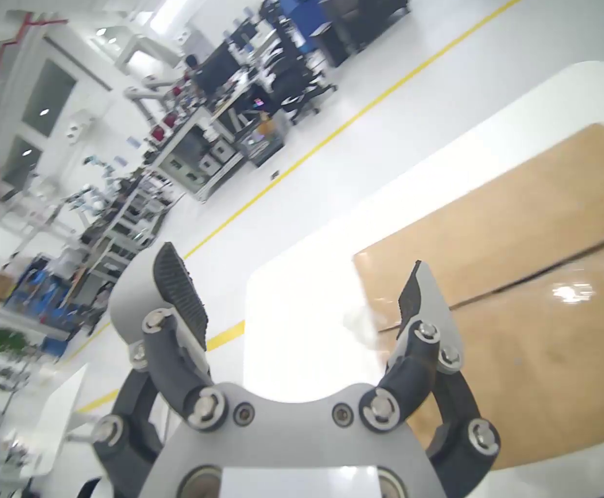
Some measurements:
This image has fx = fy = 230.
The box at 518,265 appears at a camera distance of 0.2 m.
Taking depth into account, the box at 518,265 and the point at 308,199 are 1.7 m apart.
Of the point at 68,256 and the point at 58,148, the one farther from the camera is the point at 58,148.
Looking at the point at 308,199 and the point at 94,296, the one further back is the point at 94,296.
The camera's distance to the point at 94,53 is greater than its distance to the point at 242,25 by 0.9 m.
